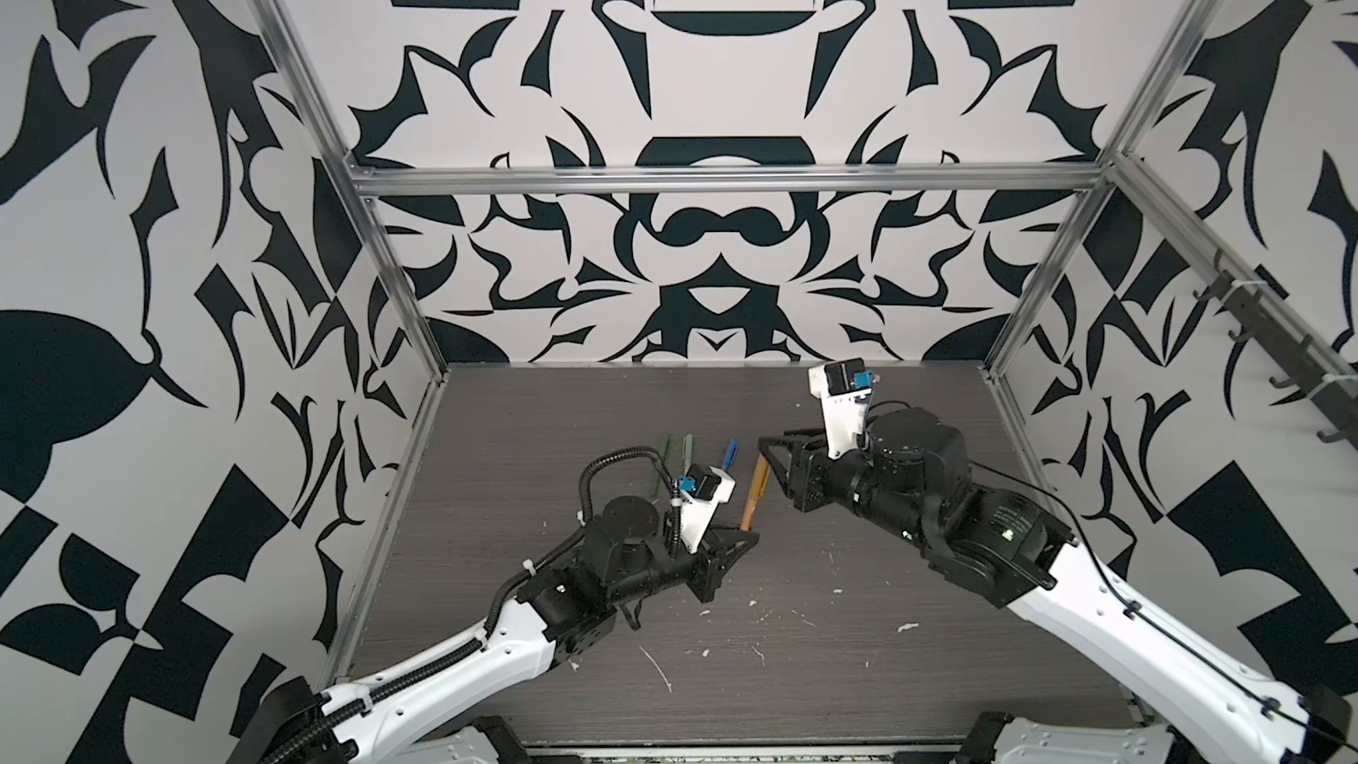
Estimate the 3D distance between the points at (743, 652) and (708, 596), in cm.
26.6
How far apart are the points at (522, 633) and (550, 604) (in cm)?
4.7
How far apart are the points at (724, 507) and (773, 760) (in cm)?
38.2
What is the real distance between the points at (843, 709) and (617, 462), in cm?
54.0
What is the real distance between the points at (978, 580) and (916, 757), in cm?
44.3
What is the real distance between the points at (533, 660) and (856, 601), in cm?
55.7
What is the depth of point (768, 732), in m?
0.797
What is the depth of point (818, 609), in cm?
90.6
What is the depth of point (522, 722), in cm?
80.9
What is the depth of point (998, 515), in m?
0.469
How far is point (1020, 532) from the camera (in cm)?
46.0
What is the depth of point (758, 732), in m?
0.796
